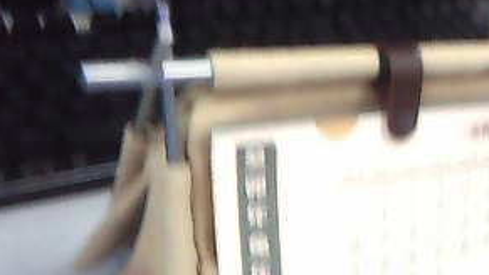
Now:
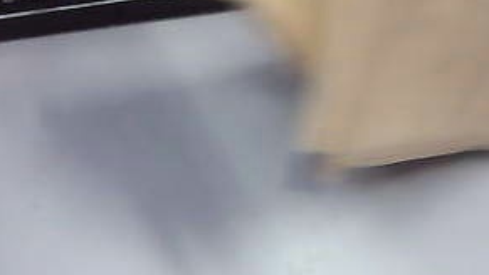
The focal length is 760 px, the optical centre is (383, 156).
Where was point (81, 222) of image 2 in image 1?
out of view
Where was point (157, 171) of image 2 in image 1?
out of view
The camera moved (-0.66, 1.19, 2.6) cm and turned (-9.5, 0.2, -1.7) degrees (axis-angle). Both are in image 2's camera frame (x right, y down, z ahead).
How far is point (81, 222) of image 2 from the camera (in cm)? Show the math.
In image 1: out of view, so can't triangulate
Estimated depth ≈ 30.4 cm
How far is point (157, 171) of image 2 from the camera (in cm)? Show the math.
In image 1: out of view, so can't triangulate
Estimated depth ≈ 33.4 cm
